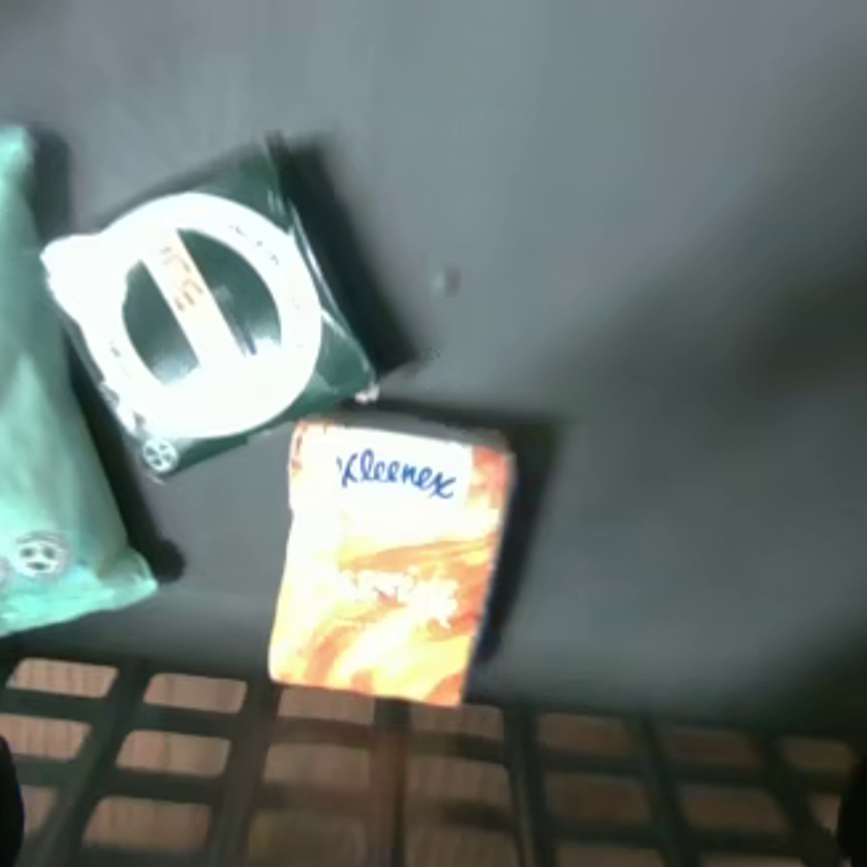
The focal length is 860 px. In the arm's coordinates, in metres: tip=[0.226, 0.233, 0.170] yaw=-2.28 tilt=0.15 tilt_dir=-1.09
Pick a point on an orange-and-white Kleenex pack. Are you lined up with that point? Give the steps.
Orange-and-white Kleenex pack: pixel (399, 489)
Going straight down, the gripper lands at: (395, 461)
Error right in the image ≈ 0.001 m
Error up in the image ≈ -0.007 m
Image right, in the arm's axes = (cos(yaw), sin(yaw)) = (cos(-2.28), sin(-2.28)) = (-0.651, -0.759)
Image up, in the arm's axes = (-sin(yaw), cos(yaw)) = (0.759, -0.651)
Move = error right × image right + error up × image up = 0.001 × (-0.651, -0.759) + (-0.007) × (0.759, -0.651) = (-0.006, 0.004) m
Target = tip + move = (0.226, 0.233) + (-0.006, 0.004) = (0.220, 0.237) m
Length of the move = √((-0.006)² + 0.004²) = 0.007 m
Lined up (within 0.02 m)? 0.007 < 0.02, so yes
